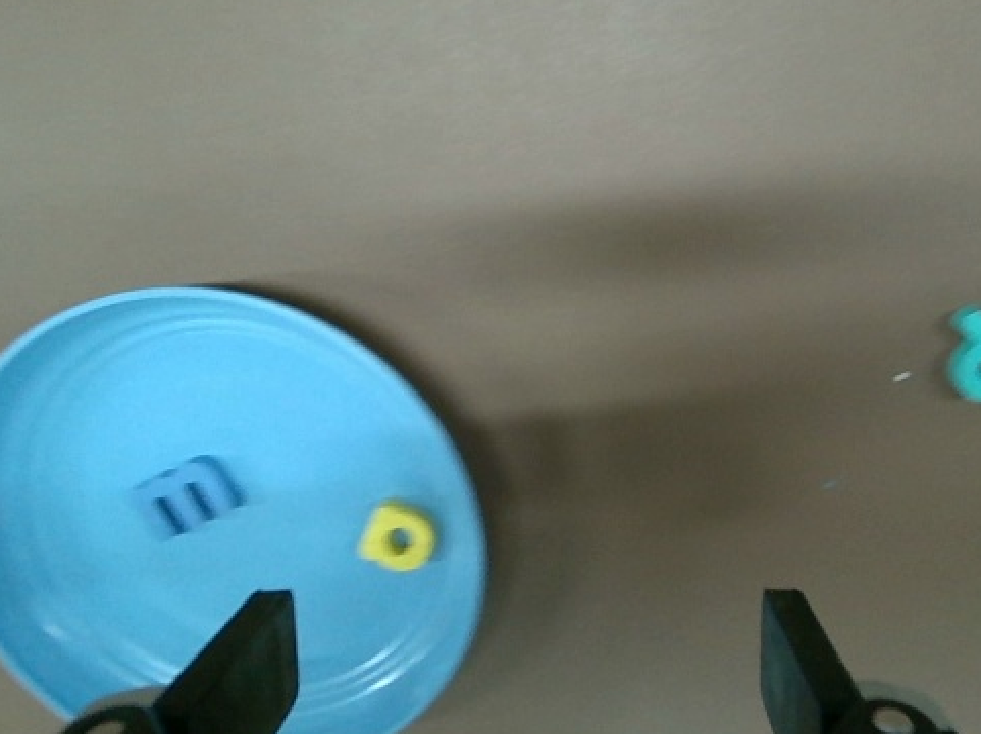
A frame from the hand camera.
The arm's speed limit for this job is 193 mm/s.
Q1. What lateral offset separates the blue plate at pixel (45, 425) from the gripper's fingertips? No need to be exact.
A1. 19 centimetres to the left

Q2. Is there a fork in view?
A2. No, no fork is visible.

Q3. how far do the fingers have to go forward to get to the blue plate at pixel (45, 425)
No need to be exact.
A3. 13 centimetres

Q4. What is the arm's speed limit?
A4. 193 mm/s

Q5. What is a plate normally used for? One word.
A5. Eating

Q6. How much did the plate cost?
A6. Can't tell from the photo.

